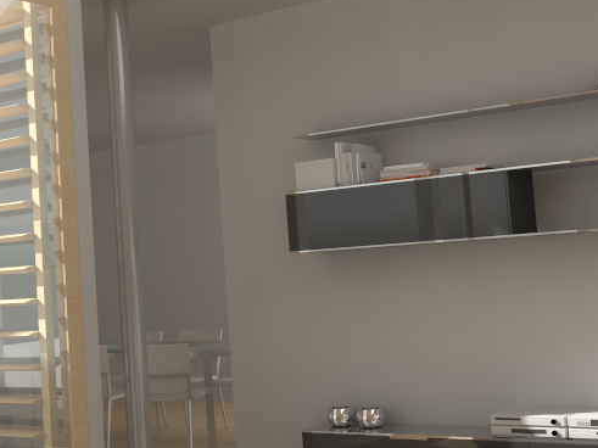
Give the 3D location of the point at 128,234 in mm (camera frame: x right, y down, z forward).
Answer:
(-850, 51, 5351)

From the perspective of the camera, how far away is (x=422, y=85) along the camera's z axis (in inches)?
214

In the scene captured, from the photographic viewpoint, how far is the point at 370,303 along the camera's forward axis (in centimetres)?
562

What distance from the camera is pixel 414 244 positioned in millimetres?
5143

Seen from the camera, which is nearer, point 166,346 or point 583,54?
point 583,54

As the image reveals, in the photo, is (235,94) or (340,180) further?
(235,94)

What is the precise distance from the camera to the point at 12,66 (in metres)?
4.85

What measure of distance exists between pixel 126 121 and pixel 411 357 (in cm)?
186

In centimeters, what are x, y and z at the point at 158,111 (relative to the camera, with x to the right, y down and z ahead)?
(-121, -98, 927)

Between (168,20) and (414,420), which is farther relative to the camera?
(168,20)

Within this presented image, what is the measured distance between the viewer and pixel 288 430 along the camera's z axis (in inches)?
233

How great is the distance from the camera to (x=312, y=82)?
19.1 ft

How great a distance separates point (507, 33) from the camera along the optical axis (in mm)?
5199

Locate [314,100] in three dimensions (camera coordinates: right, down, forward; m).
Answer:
(0.08, -0.67, 5.80)

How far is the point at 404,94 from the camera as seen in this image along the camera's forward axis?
5505 millimetres

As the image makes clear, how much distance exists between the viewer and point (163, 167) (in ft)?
37.2

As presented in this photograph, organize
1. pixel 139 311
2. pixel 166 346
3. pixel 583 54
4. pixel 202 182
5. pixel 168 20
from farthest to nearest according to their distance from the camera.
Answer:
pixel 202 182 > pixel 166 346 > pixel 168 20 > pixel 139 311 > pixel 583 54

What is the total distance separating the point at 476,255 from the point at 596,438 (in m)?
1.04

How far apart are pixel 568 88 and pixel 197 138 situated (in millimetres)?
6475

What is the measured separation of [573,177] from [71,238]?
7.71 feet

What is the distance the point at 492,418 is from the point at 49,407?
2006mm

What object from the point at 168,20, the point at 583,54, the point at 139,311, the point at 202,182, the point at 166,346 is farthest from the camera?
the point at 202,182

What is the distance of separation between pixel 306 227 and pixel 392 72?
2.99 ft
